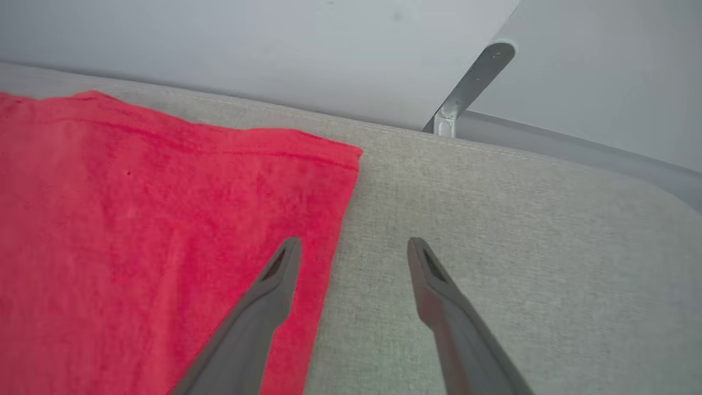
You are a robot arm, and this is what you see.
(1) depth of point (194,143)
Solution: 18.1 centimeters
(2) Which one is deeper in the image, point (258,297) or point (476,277)?
Solution: point (476,277)
(3) Which sits in front relative to the camera, point (161,192) or point (364,131)?
Solution: point (161,192)
(4) Quick one: depth of point (238,240)?
Solution: 17.0 centimeters
(5) camera to point (127,310) distance pls
Solution: 14.6 centimeters
(6) Find the real distance, not the image one, between point (258,297) and point (194,143).
Solution: 15.0 centimeters
(7) Using depth, how far is point (364,131) from point (476,277)?
Solution: 13.4 centimeters
